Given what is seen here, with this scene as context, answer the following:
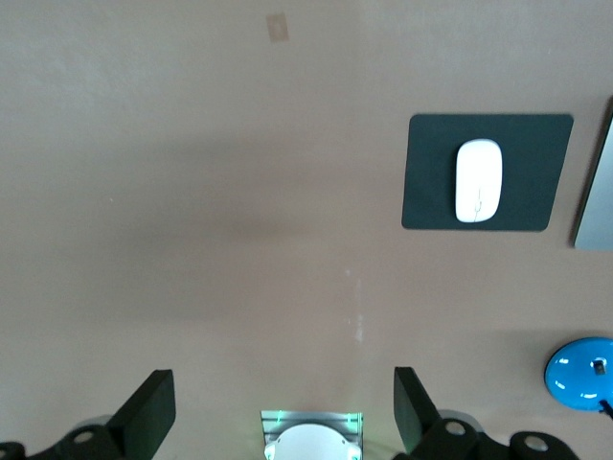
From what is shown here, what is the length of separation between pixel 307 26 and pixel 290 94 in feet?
0.268

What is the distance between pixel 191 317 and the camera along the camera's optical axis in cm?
63.3

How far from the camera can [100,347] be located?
2.211 feet

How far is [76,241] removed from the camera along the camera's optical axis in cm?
59.1

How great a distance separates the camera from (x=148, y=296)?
0.622 metres

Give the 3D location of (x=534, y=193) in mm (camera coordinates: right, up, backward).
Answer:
(312, 57, -510)

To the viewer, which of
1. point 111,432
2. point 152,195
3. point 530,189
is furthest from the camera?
point 152,195

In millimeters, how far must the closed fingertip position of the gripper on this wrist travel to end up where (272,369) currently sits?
534

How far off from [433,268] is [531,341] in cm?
21.7

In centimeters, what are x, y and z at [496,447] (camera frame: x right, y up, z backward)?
(5.2, -6.0, -10.3)

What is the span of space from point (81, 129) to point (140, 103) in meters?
0.098

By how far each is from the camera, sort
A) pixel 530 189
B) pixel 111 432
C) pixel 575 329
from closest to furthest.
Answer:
1. pixel 111 432
2. pixel 530 189
3. pixel 575 329

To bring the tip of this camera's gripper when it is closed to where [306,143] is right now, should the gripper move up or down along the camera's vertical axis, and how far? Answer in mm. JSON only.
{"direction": "up", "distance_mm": 186}

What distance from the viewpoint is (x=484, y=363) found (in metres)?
0.626

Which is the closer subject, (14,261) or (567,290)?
(567,290)

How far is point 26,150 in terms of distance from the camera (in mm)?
538

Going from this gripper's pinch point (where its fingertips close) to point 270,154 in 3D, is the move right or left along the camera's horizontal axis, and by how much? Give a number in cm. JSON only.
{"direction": "left", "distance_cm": 4.4}

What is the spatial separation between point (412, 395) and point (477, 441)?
0.027 metres

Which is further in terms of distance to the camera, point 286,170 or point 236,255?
point 236,255

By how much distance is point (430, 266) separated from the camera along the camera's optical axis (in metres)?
0.564

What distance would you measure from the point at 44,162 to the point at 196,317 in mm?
330

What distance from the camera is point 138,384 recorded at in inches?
27.70

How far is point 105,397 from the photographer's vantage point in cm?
72.3

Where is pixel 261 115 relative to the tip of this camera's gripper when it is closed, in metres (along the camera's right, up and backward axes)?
(-0.053, 0.221, -0.331)

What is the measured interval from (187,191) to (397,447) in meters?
0.618

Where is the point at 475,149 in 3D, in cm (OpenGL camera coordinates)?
(21.5, 10.9, -47.9)

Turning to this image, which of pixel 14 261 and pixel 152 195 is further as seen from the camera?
pixel 14 261
